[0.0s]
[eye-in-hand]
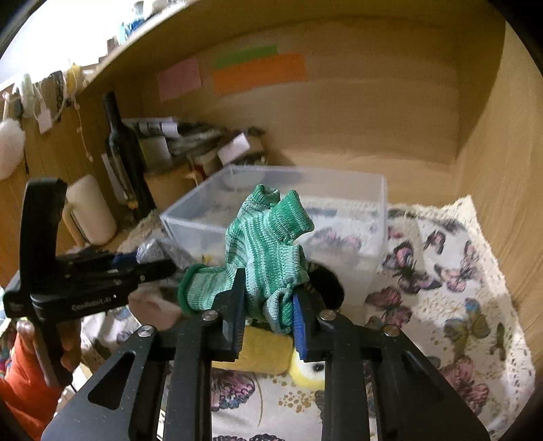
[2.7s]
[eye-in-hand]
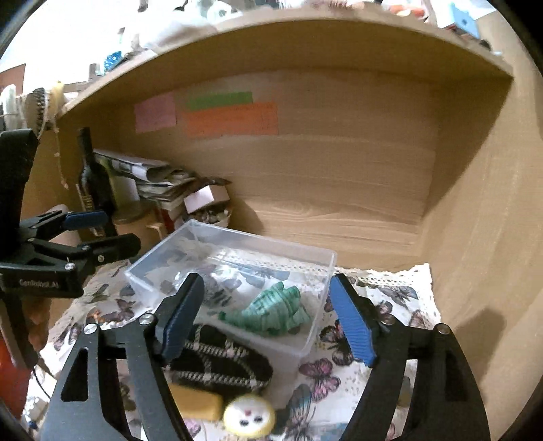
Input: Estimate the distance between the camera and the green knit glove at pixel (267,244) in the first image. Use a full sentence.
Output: The range from the camera to the green knit glove at pixel (267,244) in the first image is 109 millimetres.
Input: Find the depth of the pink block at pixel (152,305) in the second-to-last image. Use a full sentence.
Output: The pink block at pixel (152,305) in the second-to-last image lies at roughly 166 millimetres from the camera.
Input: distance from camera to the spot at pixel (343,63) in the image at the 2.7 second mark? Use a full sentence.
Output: The z-distance from the camera to the spot at pixel (343,63) in the image at the 2.7 second mark is 239 millimetres.
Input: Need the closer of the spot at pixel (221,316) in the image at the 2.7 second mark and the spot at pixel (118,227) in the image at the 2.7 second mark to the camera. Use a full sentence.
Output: Out of the spot at pixel (221,316) in the image at the 2.7 second mark and the spot at pixel (118,227) in the image at the 2.7 second mark, closest to the camera is the spot at pixel (221,316) in the image at the 2.7 second mark.
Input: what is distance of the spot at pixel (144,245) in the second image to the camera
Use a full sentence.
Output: The spot at pixel (144,245) in the second image is at a depth of 340 millimetres.
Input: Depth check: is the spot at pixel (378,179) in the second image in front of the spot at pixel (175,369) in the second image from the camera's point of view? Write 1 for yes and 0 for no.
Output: 0
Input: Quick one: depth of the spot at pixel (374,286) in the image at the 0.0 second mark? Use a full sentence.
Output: The spot at pixel (374,286) in the image at the 0.0 second mark sits 192 millimetres from the camera.
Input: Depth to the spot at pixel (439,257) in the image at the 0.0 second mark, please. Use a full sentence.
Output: The estimated depth of the spot at pixel (439,257) in the image at the 0.0 second mark from the camera is 196 millimetres.
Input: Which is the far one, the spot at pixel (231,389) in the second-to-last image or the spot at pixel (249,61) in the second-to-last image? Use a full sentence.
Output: Seen from the camera, of the spot at pixel (231,389) in the second-to-last image and the spot at pixel (249,61) in the second-to-last image the further one is the spot at pixel (249,61) in the second-to-last image.
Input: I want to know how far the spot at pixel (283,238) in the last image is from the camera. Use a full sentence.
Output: The spot at pixel (283,238) in the last image appears at a camera distance of 475 millimetres.
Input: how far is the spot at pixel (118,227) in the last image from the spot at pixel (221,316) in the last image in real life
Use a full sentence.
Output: A straight line from the spot at pixel (221,316) in the last image to the spot at pixel (118,227) in the last image would be 247 millimetres long.
